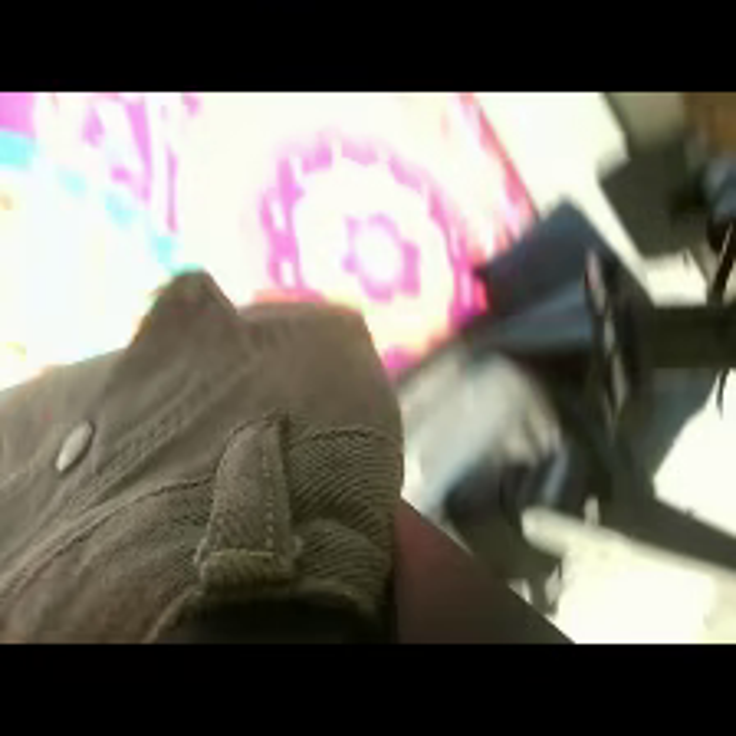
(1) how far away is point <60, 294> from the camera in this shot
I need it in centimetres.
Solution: I'd estimate 64.0 cm.
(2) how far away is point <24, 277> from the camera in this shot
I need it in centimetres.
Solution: I'd estimate 62.8 cm.
